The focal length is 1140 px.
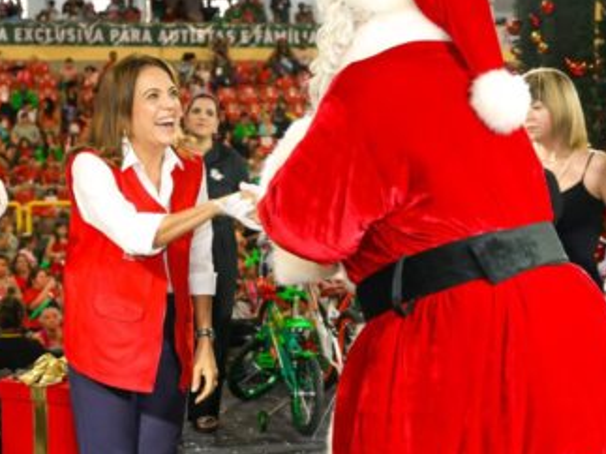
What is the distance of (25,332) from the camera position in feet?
20.9

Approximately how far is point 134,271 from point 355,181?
1.39m

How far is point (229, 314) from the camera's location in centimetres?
593

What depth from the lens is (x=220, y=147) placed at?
6.07 m

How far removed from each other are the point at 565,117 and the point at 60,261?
5.96 metres

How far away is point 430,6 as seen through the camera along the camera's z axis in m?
1.95

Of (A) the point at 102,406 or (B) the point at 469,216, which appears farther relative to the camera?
(A) the point at 102,406

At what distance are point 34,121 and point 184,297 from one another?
11971 mm

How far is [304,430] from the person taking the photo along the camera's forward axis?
5.93m

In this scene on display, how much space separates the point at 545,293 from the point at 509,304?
2.8 inches

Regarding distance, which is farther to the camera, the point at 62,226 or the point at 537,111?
the point at 62,226

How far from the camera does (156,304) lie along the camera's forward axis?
3.15m

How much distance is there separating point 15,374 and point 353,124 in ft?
12.7

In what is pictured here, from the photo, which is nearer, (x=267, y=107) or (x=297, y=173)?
(x=297, y=173)

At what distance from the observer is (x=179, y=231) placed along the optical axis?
295cm

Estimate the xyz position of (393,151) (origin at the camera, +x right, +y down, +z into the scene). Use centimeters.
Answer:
(15, -12, 188)

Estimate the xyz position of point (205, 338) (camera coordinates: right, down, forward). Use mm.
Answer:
(-290, 331, 3375)

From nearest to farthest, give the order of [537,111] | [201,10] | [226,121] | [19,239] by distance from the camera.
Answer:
[537,111] < [19,239] < [226,121] < [201,10]

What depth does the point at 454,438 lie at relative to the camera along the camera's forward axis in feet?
6.22

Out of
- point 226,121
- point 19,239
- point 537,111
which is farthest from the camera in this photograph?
point 226,121

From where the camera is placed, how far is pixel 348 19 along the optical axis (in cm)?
202

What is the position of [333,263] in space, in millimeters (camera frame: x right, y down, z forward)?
(50, 62, 1956)

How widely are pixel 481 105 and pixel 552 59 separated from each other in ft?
17.2
